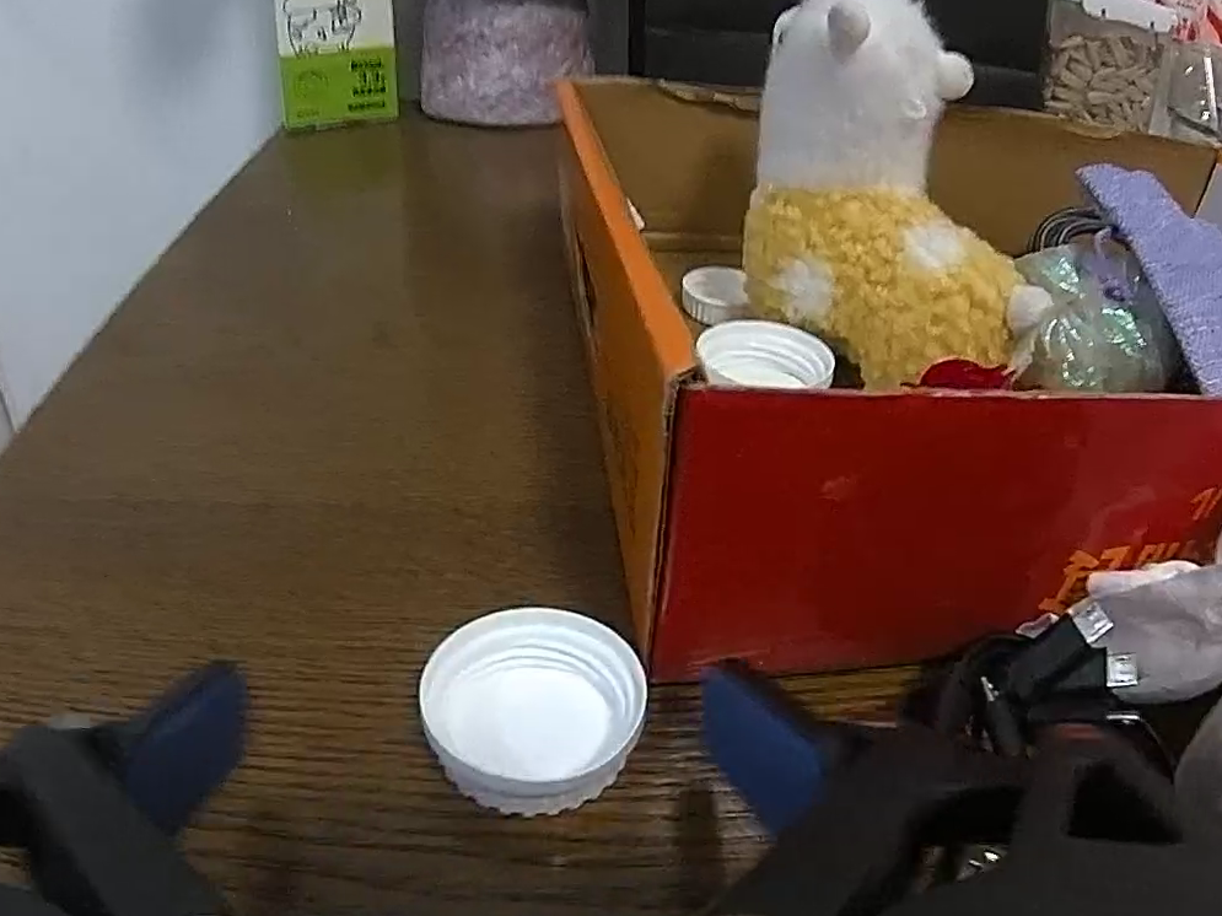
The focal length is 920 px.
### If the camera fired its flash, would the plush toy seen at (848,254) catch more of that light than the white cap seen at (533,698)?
No.

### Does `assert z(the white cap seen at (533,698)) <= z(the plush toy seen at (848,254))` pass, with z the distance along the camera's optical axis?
Yes.

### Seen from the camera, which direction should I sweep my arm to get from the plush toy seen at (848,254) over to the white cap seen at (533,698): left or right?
Left.

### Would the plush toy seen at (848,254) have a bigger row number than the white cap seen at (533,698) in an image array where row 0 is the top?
No.

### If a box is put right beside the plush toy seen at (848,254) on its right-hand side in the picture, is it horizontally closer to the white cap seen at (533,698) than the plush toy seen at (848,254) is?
No.

